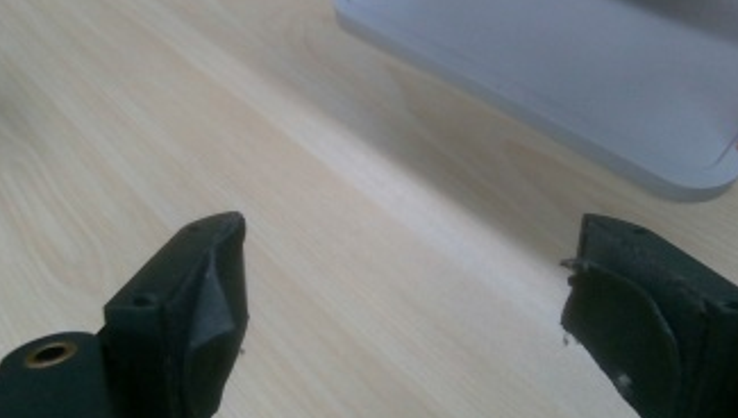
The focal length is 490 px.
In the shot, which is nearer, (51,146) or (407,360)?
(407,360)

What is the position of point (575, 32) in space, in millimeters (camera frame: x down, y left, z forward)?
(-93, -109, 261)

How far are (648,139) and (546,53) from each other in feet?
0.23

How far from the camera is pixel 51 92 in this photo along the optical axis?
334 mm

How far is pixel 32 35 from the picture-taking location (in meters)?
0.37

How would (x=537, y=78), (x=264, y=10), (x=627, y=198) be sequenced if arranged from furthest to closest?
(x=264, y=10) → (x=537, y=78) → (x=627, y=198)

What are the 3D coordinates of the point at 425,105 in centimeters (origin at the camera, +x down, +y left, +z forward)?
(-5.6, -3.1, 26.8)

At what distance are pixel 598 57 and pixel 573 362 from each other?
15.2 centimetres

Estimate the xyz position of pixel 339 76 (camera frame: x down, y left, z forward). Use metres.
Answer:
(-0.078, 0.017, 0.290)

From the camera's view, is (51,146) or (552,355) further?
(51,146)

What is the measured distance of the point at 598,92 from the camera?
24.2 cm

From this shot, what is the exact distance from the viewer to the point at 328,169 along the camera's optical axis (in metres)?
0.26

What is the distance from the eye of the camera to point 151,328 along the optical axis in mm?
66

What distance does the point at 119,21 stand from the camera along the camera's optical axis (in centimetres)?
35.4

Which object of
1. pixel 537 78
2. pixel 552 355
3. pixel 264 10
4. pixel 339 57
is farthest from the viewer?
pixel 264 10

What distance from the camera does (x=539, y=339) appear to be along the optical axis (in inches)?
7.98

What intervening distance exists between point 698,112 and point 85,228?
0.32m

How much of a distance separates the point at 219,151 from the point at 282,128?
0.127 feet

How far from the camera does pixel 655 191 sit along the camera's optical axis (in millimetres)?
221

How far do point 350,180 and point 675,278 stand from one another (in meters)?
0.19

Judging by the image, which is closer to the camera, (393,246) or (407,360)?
(407,360)

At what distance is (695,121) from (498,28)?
0.356ft

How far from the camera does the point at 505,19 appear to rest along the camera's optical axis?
0.899 feet
